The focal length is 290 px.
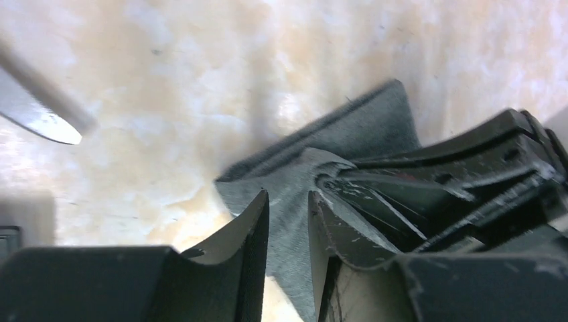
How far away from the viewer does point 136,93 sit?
0.163 meters

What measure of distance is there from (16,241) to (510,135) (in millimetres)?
271

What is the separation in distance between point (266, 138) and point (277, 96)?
2.9 cm

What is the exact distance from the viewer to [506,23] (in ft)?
0.816

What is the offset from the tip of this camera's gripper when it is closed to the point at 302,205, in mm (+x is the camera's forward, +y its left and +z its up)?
(53, -10, -12)

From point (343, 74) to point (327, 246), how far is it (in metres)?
0.155

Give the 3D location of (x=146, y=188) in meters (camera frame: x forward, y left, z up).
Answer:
(0.177, 0.088, -0.017)

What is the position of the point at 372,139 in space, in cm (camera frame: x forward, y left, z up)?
(21.5, -6.2, 1.6)

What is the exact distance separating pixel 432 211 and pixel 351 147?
68mm

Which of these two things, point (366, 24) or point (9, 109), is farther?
point (366, 24)

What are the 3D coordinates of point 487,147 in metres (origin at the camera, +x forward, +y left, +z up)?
(0.161, -0.112, 0.007)

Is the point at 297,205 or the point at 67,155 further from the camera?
the point at 297,205

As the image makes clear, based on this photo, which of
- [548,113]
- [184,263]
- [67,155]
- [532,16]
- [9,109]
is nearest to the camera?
[184,263]

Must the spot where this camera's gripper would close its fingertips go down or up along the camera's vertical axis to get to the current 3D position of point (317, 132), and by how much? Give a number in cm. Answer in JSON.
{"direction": "up", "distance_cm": 4.0}

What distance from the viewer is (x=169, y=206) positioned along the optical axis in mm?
185

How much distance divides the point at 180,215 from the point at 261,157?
0.215 feet

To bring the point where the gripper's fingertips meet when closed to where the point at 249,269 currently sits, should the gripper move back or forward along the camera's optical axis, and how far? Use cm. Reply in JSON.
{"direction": "back", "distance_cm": 7.1}

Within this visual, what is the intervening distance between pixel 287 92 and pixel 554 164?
0.147 meters

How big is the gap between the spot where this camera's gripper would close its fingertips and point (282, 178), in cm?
4.1

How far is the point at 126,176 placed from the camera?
172mm

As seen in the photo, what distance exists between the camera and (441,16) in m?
0.223

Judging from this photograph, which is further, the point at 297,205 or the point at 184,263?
the point at 297,205

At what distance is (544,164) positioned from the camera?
0.130 m

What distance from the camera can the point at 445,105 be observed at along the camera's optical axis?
0.247 metres

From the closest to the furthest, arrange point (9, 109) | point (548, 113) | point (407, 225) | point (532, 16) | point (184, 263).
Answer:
point (184, 263)
point (9, 109)
point (407, 225)
point (532, 16)
point (548, 113)

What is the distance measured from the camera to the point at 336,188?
0.200m

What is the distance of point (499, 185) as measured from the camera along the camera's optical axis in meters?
0.146
